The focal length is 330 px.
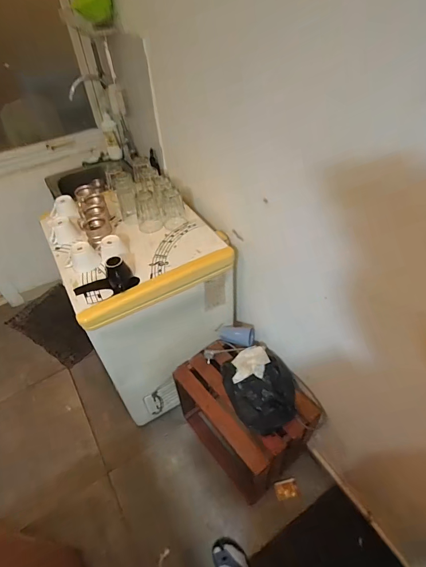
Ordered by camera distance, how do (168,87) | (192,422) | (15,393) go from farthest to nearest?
(15,393) > (192,422) > (168,87)

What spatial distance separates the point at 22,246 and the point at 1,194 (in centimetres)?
31.9

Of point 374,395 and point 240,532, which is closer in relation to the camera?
point 374,395

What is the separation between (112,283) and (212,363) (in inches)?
20.19

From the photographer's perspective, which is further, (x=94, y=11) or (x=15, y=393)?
(x=15, y=393)

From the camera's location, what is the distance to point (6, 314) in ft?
6.80

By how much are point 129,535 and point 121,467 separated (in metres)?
0.24

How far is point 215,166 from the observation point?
46.71 inches

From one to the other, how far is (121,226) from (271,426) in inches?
34.84

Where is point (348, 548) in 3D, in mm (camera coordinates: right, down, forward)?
(492, 967, 1197)

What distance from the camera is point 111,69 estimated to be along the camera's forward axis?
4.425 feet

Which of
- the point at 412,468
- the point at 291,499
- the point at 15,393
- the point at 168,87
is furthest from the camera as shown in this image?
the point at 15,393

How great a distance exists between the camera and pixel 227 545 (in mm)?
1188

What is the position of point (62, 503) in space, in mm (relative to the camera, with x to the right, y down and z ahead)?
(-578, 847, 1267)

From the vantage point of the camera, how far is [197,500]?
1.32 meters

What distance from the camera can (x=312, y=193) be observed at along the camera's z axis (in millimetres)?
944

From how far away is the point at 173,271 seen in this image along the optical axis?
1047 mm

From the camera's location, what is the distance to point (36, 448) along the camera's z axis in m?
1.55

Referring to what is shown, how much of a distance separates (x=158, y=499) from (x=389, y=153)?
1.44m

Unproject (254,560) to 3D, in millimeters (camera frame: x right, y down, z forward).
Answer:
(153, 1022, 1210)

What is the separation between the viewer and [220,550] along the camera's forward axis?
3.842ft

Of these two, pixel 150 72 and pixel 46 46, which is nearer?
pixel 150 72

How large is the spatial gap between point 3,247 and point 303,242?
68.46 inches
